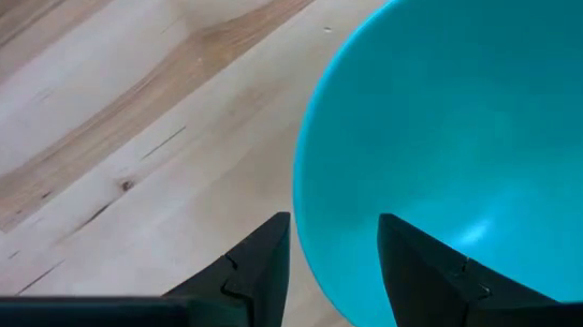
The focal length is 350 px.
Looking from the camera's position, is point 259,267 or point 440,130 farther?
point 440,130

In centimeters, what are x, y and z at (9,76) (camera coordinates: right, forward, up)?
(-13.9, 17.7, 4.3)

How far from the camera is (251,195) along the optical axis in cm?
19.5

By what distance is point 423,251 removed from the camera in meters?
0.077

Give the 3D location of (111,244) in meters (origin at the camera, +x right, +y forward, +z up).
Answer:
(-0.099, 0.194, -0.045)

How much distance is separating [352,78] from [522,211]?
0.118 meters

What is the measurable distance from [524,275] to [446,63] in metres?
0.107

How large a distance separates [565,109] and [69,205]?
0.819ft

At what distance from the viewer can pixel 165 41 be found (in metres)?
0.180

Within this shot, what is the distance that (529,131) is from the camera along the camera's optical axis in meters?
0.165

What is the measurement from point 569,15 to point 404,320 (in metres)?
0.128

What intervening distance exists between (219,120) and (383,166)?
0.294 feet

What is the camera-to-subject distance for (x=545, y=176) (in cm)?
16.5

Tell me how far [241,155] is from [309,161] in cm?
7.6

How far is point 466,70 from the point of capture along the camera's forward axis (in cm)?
15.7

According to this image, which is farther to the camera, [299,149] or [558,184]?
[558,184]

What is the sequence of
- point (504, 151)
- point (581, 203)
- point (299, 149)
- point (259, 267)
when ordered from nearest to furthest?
point (259, 267)
point (299, 149)
point (581, 203)
point (504, 151)

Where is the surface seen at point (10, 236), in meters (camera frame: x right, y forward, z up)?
(-0.149, 0.189, -0.039)

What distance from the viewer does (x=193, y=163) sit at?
190 millimetres

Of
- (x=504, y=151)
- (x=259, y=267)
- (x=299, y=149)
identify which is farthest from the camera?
(x=504, y=151)

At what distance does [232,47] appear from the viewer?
0.183 m

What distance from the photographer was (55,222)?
0.190 metres

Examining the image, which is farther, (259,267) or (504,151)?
(504,151)
